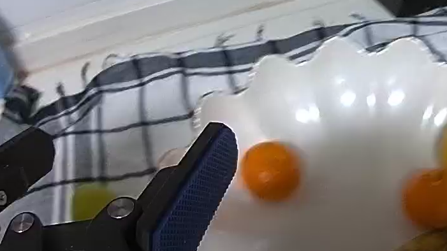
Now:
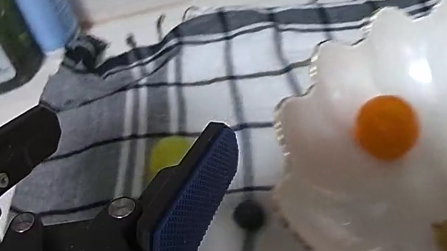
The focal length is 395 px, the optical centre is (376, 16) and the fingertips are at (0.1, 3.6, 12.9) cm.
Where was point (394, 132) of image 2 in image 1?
[276, 176]
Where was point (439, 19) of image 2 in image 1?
[322, 63]
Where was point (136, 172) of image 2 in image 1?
[66, 215]
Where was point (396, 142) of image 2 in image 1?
[279, 185]
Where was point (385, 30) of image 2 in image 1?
[267, 78]
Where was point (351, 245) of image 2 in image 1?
out of view
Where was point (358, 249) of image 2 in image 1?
out of view
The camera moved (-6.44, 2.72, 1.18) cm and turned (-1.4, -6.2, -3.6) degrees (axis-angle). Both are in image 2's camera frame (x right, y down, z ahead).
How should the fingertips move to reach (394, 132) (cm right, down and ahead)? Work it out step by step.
Match in image 1: (276, 176)
Lens distortion: too large to triangulate
Depth by eye ≈ 25.7 cm
Right of the camera ≈ 1.2 cm
Down from the camera ≈ 7.8 cm
Offset = (right, down, depth) - fingertips = (1.2, 7.8, 25.7) - (0.1, 3.6, 12.9) = (1.1, 4.2, 12.8) cm
Between the fingers? no
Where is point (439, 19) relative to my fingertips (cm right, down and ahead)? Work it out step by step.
Match in image 1: (322, 63)
Lens distortion: small
With the camera's turn undone = (322, 63) rotated by (1.4, 6.2, 3.6) degrees = (363, 51)
Parallax in x = 363 - 439 = -76 px
Pixels from centre = 363 - 376 = -13 px
Depth = (focal length × move right - pixels from centre × move ahead) / parallax = (395 × (-6.44) - (-13) × 1.18) / (-76) = (-2543.8 - (-15.34)) / (-76) = -2528.46 / (-76) = 33.3 cm
Right of the camera = (x - centre x) × depth / focal length = (439 - 376) × 33.3 / 395 = 5.3 cm
Down from the camera = (y - centre y) × depth / focal length = (19 - 16) × 33.3 / 395 = 0.3 cm
Offset = (right, down, depth) - fingertips = (5.3, 0.3, 33.3) - (0.1, 3.6, 12.9) = (5.2, -3.3, 20.4) cm
Between the fingers? no
